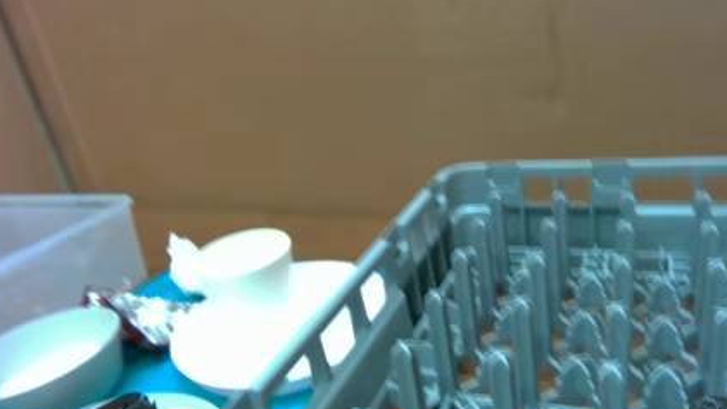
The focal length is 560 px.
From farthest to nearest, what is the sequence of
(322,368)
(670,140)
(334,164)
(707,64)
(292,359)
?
(334,164) → (670,140) → (707,64) → (322,368) → (292,359)

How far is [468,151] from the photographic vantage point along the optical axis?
63.9cm

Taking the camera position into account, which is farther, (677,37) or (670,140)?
(670,140)

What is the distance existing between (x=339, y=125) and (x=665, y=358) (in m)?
0.471

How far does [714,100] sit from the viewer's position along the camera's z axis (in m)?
0.498

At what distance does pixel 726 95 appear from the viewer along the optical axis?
19.34 inches

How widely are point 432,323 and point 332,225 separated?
1.326ft

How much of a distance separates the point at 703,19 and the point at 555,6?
13.5cm

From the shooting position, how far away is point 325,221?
0.748 metres

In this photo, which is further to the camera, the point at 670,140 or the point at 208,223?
the point at 208,223

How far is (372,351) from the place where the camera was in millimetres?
363

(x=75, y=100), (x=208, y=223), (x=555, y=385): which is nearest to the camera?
(x=555, y=385)

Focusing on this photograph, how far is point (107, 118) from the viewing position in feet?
3.036

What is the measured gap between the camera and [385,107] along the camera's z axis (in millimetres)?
671

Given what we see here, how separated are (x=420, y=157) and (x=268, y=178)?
24.0 cm

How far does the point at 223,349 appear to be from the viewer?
47.9cm

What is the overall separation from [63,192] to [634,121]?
3.171 feet

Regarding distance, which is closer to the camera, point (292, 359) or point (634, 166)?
point (292, 359)

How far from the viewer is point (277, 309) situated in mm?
450

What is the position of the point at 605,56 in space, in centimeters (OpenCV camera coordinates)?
(23.8, -14.6, 53.1)

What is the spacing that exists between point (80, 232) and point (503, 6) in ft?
1.563

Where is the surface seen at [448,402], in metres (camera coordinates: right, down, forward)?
(0.055, 0.128, 0.353)

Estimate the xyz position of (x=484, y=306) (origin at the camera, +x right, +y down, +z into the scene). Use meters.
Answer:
(0.097, 0.082, 0.441)
